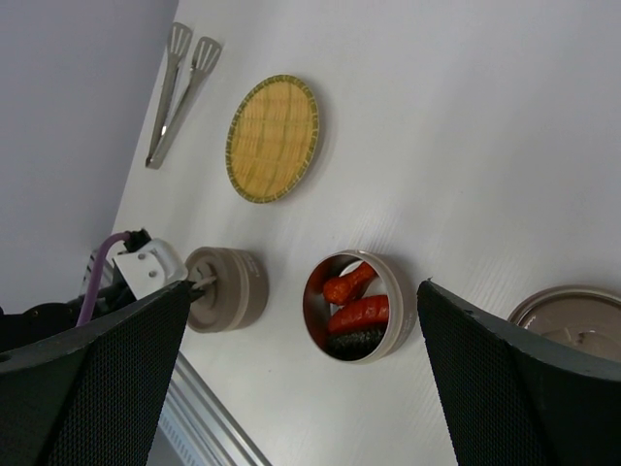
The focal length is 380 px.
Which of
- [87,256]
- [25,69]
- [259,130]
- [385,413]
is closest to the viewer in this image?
[385,413]

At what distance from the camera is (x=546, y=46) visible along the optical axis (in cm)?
33.5

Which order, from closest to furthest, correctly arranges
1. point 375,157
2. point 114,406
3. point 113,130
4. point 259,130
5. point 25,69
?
point 114,406 < point 375,157 < point 259,130 < point 25,69 < point 113,130

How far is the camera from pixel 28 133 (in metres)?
0.734

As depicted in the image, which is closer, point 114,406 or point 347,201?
point 114,406

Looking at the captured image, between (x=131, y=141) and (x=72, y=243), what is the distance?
27.5cm

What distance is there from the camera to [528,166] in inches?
13.23

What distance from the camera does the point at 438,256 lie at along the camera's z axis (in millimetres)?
381

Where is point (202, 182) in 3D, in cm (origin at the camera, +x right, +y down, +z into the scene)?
(-18.5, -9.3, 65.1)

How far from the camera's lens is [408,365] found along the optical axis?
390 millimetres

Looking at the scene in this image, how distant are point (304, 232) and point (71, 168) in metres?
0.614

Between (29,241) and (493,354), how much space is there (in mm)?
974

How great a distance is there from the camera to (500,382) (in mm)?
86

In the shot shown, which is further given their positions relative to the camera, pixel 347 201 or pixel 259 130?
pixel 259 130

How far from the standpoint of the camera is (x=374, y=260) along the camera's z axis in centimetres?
37.8

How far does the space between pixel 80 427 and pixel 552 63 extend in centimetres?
41.1

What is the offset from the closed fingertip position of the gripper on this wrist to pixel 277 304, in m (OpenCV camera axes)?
(-0.040, 0.072, 0.365)

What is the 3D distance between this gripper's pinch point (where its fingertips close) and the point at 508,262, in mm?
264

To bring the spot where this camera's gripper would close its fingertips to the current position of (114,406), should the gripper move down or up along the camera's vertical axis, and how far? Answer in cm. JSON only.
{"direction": "down", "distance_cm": 2.1}

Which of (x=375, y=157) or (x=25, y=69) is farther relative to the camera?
(x=25, y=69)

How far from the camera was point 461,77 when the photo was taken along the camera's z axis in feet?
1.253

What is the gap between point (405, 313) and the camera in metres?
0.362

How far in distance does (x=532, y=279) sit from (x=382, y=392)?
191mm

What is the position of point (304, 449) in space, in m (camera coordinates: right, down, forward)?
(-0.008, 0.264, 0.466)

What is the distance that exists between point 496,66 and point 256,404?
497 millimetres

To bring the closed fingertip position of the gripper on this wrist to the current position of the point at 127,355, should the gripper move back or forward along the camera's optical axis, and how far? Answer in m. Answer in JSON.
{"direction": "back", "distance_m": 0.052}

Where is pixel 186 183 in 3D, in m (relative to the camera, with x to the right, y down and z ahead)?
(-0.222, -0.094, 0.682)
